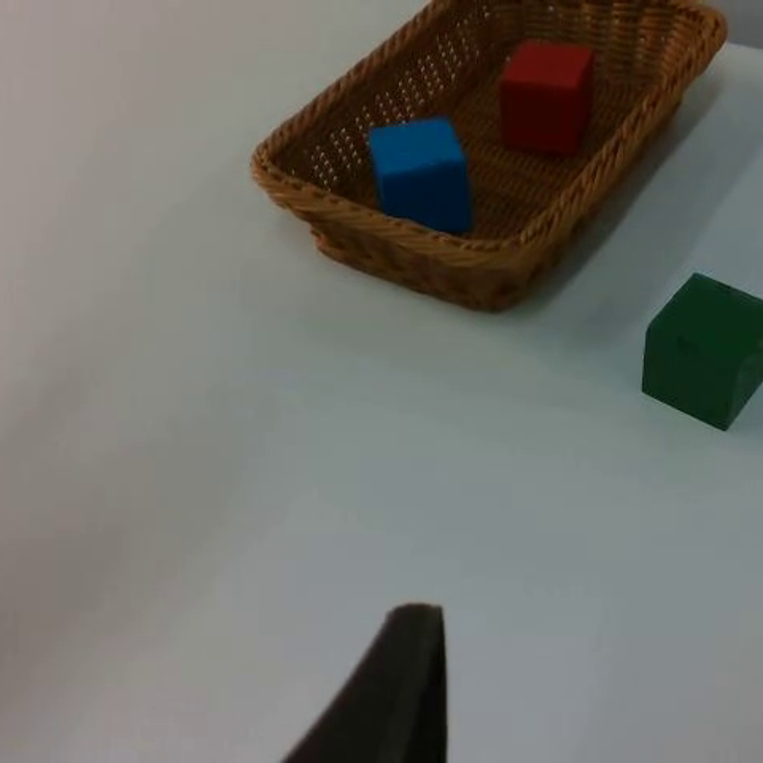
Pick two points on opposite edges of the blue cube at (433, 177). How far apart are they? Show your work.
Real span: about 5.1 cm
Endpoints: (377, 186), (465, 172)
Span in the image = sqrt((465 - 377)^2 + (186 - 172)^2) = 89 px
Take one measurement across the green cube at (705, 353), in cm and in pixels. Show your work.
Real span: about 6.6 cm
Endpoints: (680, 408), (736, 289)
Span in the image = sqrt((736 - 680)^2 + (408 - 289)^2) = 132 px
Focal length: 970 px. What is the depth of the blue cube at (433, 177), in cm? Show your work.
Distance from the camera = focal length * real span / span in the image = 970 * 5.1 / 89 = 55.6 cm
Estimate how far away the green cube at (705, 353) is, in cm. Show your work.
Distance from the camera = focal length * real span / span in the image = 970 * 6.6 / 132 = 48.5 cm
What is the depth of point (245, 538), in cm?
46.8
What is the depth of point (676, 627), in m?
0.423
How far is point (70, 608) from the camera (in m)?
0.449
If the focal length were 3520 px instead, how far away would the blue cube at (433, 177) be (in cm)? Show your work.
Distance from the camera = focal length * real span / span in the image = 3520 * 5.1 / 89 = 201.7 cm
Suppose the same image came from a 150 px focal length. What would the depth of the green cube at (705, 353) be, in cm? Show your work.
Distance from the camera = focal length * real span / span in the image = 150 * 6.6 / 132 = 7.5 cm
